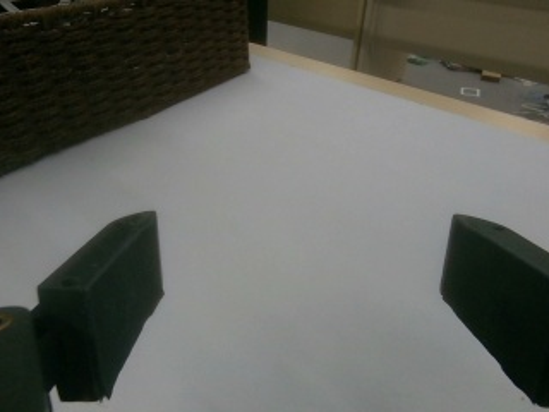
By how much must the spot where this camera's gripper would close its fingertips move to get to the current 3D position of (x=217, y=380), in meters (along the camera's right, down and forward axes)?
(-0.037, 0.085, 0.082)

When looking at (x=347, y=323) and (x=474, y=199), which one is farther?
(x=474, y=199)

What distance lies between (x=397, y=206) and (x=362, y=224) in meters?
0.038

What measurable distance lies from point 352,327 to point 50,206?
25.1 centimetres

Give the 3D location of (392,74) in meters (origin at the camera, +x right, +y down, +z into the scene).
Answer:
(0.698, -0.782, 2.228)

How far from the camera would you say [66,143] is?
36.0cm

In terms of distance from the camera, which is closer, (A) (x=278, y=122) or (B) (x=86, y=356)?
(B) (x=86, y=356)

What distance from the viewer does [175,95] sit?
44.2 centimetres

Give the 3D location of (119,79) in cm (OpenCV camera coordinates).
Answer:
(-16.0, -13.0, 37.9)

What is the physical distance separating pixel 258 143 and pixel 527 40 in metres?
1.514

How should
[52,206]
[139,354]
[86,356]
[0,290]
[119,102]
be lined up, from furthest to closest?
1. [119,102]
2. [52,206]
3. [0,290]
4. [139,354]
5. [86,356]

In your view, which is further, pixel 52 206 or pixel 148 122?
pixel 148 122

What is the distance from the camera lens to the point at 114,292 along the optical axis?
0.245 ft

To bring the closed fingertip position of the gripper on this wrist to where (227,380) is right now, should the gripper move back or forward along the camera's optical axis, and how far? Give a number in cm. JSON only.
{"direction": "forward", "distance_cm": 8.2}

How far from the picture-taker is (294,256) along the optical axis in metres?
0.262

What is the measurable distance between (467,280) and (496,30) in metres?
1.728

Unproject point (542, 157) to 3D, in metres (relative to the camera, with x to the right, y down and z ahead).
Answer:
(0.263, -0.048, 0.368)

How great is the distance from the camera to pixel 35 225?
28.0 centimetres

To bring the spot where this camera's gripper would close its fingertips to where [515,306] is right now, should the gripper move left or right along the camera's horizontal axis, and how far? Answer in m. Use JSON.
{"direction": "right", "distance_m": 0.045}

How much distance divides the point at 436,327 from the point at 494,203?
145 mm

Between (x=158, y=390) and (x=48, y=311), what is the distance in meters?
0.146

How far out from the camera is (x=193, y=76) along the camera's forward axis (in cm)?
45.3

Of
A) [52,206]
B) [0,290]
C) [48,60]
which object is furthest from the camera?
[48,60]

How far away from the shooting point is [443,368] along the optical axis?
20.1 centimetres

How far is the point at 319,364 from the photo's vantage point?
0.661ft

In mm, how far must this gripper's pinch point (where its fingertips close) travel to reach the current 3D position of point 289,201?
197

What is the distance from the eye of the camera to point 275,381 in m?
0.194
